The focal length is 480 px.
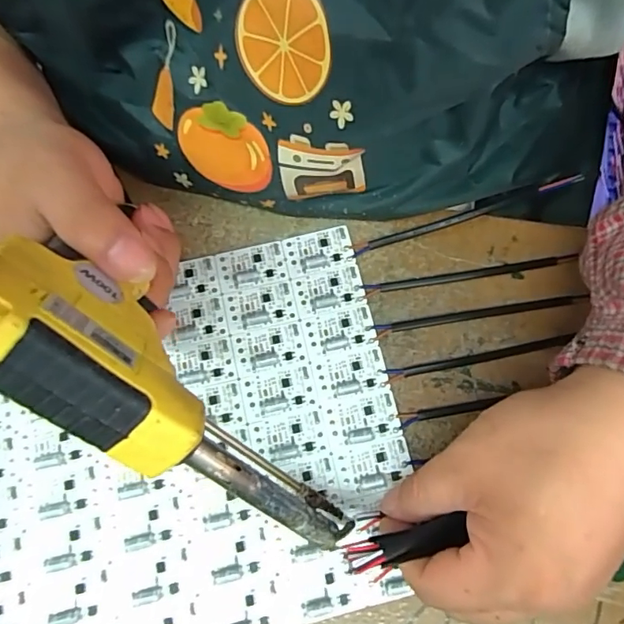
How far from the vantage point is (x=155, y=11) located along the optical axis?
0.759 feet

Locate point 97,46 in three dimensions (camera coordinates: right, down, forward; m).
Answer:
(-0.102, -0.125, 0.252)

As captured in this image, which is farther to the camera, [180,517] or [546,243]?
[546,243]

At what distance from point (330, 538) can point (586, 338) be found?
142mm

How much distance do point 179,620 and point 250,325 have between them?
0.15 m

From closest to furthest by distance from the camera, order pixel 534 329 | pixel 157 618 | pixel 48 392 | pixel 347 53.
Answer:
pixel 48 392
pixel 347 53
pixel 157 618
pixel 534 329

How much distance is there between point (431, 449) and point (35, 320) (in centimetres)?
19.2

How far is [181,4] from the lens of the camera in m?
0.22

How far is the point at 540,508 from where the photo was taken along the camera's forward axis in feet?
0.52

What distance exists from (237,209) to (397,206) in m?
0.10

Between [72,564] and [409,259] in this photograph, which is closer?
[72,564]

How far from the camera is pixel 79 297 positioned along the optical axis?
17.5 cm

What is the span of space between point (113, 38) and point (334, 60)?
114 millimetres

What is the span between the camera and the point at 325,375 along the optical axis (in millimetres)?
266

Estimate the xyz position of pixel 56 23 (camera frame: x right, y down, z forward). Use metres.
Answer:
(-0.115, -0.130, 0.242)

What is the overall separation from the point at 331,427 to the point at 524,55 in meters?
0.19

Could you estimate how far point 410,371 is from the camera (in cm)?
26.4

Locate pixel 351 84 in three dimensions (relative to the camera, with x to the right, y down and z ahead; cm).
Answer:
(1.7, -9.2, 20.6)

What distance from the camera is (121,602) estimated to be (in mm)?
233

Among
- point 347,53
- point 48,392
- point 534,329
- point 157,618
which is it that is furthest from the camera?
point 534,329

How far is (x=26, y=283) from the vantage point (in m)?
0.16

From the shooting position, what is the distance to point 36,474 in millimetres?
254

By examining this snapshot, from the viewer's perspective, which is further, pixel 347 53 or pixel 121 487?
pixel 121 487
